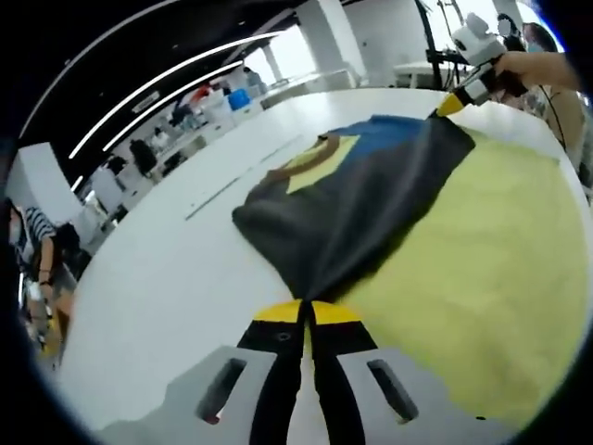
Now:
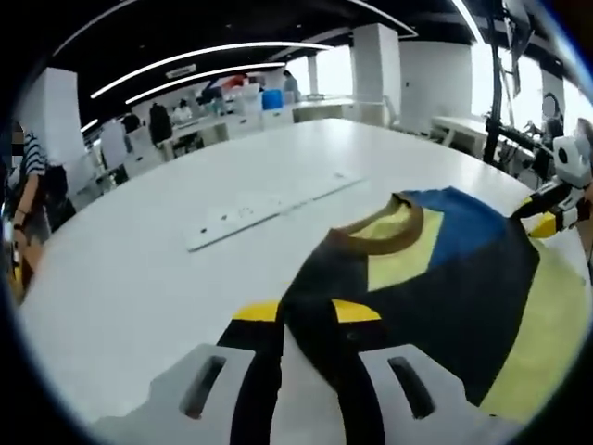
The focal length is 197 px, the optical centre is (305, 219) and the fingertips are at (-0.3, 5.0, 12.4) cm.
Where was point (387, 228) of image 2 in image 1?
[306, 157]
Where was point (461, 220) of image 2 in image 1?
[377, 135]
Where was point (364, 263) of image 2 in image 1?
[287, 182]
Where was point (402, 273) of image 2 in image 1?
[312, 179]
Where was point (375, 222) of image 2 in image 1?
[299, 156]
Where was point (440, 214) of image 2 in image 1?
[356, 136]
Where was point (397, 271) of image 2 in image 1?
[309, 179]
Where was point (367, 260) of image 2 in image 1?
[289, 180]
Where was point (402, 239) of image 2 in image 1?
[316, 161]
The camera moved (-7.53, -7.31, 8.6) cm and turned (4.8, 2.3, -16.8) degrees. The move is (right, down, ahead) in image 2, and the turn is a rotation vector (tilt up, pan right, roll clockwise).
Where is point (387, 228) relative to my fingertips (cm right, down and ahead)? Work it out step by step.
In image 1: (306, 157)
Lens distortion: small
Corrected for the turn = (306, 157) rotated by (-4.8, -2.3, 16.8) degrees = (313, 176)
Shift in x = 313 - 387 = -74 px
Pixels from centre = 313 - 305 = 8 px
Depth = (focal length × move right - pixels from centre × move ahead) / shift = (197 × (-7.53) - 8 × 8.6) / (-74) = (-1483.41 - 68.8) / (-74) = -1552.21 / (-74) = 21.0 cm
Right of the camera ≈ 9.4 cm
Down from the camera ≈ 1.0 cm
Offset = (right, down, depth) - fingertips = (9.4, 1.0, 21.0) - (-0.3, 5.0, 12.4) = (9.7, -4.0, 8.6) cm
If I closed now, would that point be between the fingertips? no
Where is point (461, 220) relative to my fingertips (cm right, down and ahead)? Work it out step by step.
In image 1: (377, 135)
Lens distortion: too large to triangulate
Depth by eye ≈ 19.8 cm
Right of the camera ≈ 20.6 cm
Down from the camera ≈ 0.1 cm
Offset = (right, down, depth) - fingertips = (20.6, 0.1, 19.8) - (-0.3, 5.0, 12.4) = (20.9, -4.9, 7.4) cm
If I closed now, would that point be between the fingertips? no
